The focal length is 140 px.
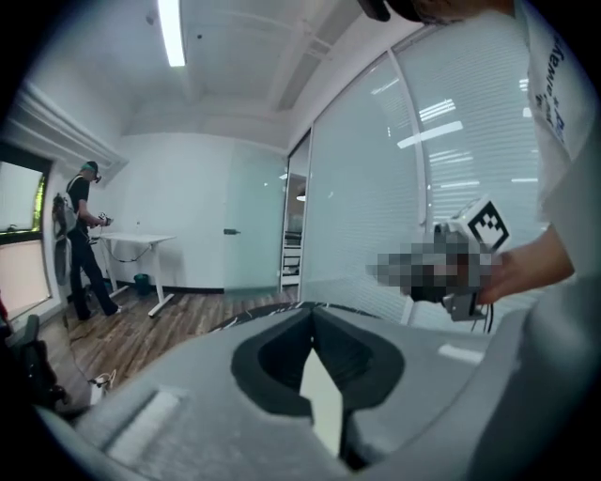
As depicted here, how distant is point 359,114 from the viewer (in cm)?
75.4

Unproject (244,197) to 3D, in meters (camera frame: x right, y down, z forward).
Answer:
(-0.869, -0.583, 1.881)

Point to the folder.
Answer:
[321, 399]

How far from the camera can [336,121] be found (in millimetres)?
988

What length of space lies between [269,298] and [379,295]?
177.9cm

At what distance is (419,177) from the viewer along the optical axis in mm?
462

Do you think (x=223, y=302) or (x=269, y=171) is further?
(x=269, y=171)

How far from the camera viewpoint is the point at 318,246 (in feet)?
3.859

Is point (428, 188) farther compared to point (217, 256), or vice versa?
point (217, 256)

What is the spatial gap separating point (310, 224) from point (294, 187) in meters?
1.347

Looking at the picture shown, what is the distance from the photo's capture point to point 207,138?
1.624 metres

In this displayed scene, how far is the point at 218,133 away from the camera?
1692 mm

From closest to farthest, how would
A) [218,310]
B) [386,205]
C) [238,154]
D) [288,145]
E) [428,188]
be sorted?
[428,188]
[386,205]
[218,310]
[238,154]
[288,145]

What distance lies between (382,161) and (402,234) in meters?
0.395

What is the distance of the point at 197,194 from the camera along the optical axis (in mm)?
1673

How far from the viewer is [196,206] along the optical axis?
168.4cm

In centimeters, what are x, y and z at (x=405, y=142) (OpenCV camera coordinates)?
(45.9, -44.8, 50.3)

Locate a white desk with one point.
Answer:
[141,239]

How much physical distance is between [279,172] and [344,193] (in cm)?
153.9
